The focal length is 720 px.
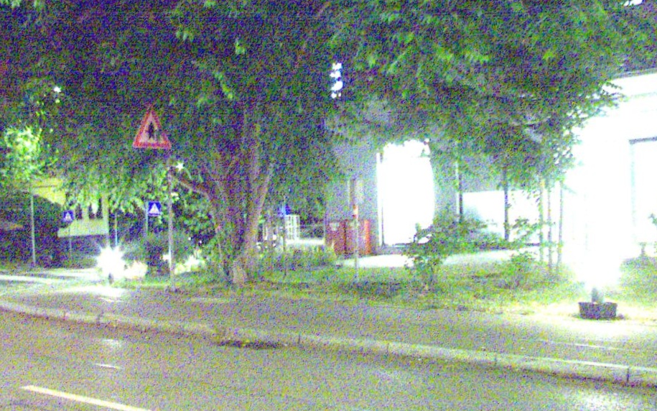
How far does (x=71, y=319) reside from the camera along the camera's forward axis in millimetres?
10162

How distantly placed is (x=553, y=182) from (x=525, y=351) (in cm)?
411

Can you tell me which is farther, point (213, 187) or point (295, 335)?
point (213, 187)

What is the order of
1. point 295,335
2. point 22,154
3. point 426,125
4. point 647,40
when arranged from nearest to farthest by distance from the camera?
point 295,335 → point 647,40 → point 426,125 → point 22,154

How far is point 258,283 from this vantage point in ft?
42.1

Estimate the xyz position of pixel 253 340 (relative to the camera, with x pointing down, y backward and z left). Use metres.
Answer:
(1.59, -8.64, 0.91)

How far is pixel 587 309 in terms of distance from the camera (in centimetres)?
998

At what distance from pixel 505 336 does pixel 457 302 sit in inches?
86.3

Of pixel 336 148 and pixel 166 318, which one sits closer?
pixel 166 318

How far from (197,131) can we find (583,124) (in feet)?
20.5

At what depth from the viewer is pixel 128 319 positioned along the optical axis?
969 centimetres

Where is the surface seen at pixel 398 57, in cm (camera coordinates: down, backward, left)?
(-163, -854, -76)

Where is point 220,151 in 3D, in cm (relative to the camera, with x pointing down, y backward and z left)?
(-97, -1318, 200)

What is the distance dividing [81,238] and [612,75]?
37080mm

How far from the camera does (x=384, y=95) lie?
1427 cm

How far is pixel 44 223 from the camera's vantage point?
37.0 m

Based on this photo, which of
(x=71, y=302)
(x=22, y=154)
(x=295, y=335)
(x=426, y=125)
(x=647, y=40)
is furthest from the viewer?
(x=22, y=154)

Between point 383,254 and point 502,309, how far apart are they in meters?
14.9

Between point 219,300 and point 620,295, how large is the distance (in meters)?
5.81

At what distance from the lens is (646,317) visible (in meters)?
9.38

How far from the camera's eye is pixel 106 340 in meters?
8.64

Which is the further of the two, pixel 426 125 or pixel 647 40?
pixel 426 125

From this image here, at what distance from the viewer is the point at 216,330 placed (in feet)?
29.4
